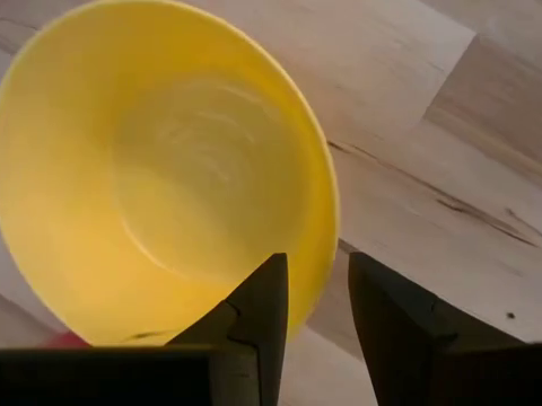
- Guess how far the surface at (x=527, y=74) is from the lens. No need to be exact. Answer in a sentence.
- Relative to the camera, the surface at (x=527, y=74) sits at a depth of 12cm.
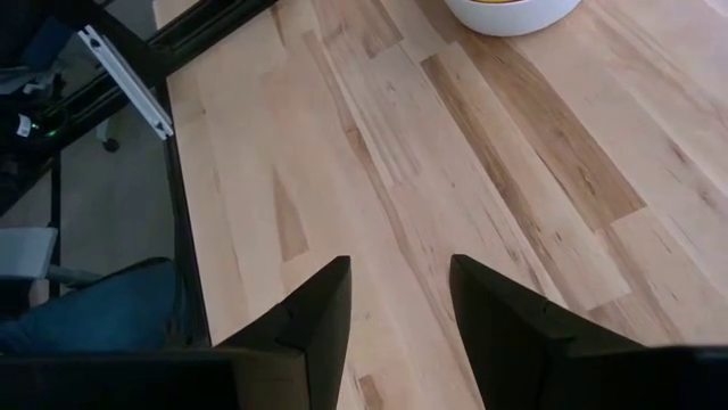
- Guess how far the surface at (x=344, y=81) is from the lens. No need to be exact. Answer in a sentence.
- Relative to the camera, the surface at (x=344, y=81) sits at a depth of 42cm.
